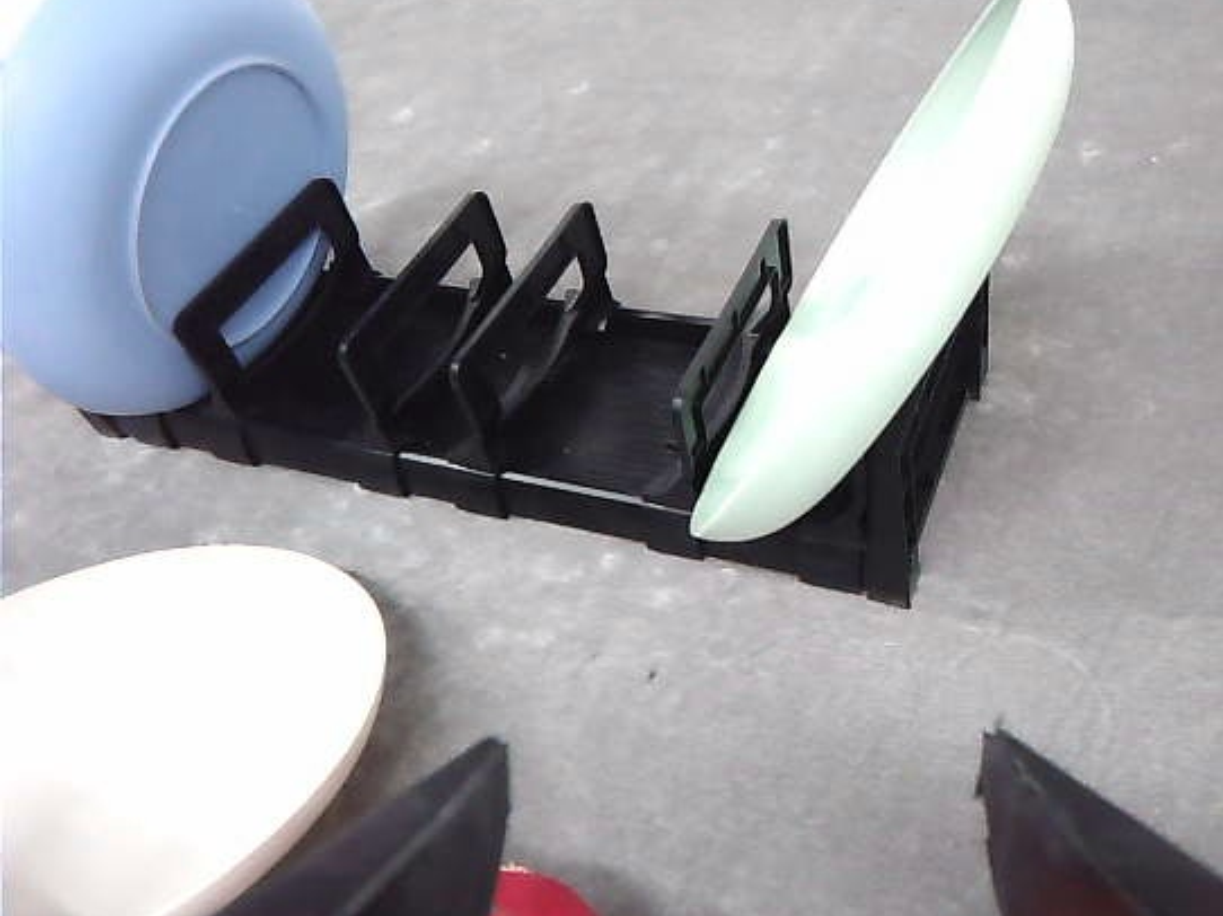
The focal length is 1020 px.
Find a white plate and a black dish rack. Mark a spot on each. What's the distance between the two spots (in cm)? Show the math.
White plate: pixel (192, 691), depth ≈ 38.1 cm
Black dish rack: pixel (493, 398), depth ≈ 38.3 cm
Gap in the image plane ≈ 15.6 cm
Depth gap = 38.3 − 38.1 = 0.2 cm
Straight-line distance = √(gap in the image plane² + depth gap²) = √(15.6² + 0.2²) = 15.6 cm
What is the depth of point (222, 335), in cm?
43.9
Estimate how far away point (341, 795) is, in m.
0.345
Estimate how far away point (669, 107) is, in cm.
60.0
